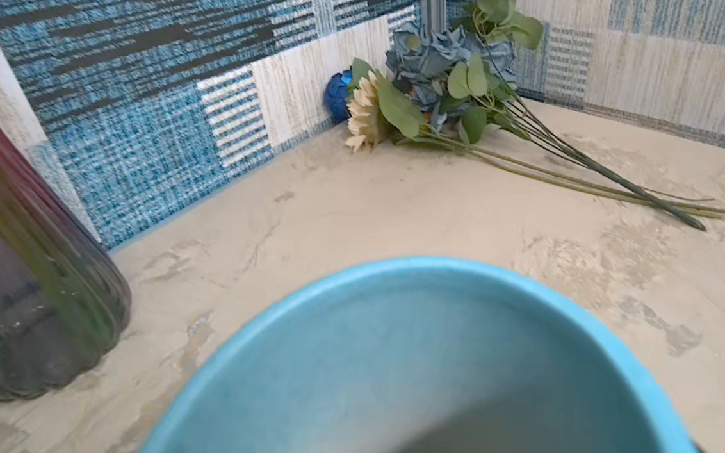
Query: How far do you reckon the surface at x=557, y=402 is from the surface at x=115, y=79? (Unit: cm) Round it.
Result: About 49 cm apart.
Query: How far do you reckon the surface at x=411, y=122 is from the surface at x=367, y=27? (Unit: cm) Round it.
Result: About 22 cm apart.
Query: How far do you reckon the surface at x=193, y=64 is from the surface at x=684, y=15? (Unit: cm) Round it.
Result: About 60 cm apart.
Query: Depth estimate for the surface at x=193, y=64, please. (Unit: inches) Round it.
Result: Estimated at 19 in.
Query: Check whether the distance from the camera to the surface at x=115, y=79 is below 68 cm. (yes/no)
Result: yes
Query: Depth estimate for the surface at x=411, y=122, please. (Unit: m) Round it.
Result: Depth: 0.51 m.
